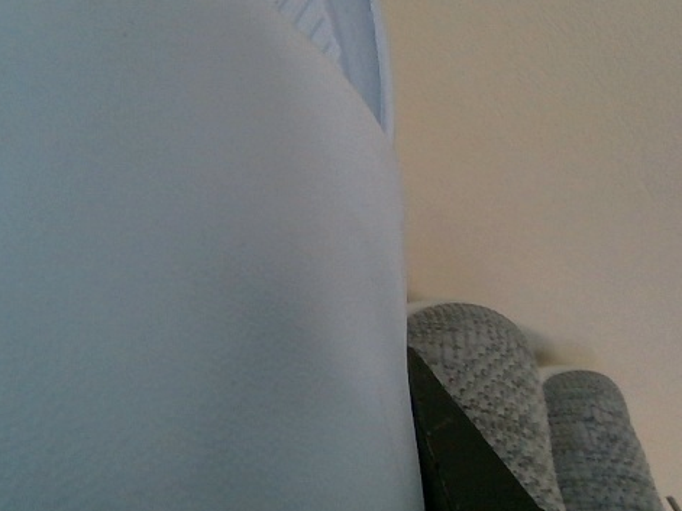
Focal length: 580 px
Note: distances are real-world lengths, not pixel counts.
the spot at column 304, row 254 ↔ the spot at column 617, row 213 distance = 190 mm
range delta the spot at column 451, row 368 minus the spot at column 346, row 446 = 101 mm
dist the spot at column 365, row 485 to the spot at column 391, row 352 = 19 mm
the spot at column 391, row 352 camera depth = 78 mm
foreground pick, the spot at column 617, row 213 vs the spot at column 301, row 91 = the spot at column 301, row 91
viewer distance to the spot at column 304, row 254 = 70 mm
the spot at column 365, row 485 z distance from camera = 65 mm
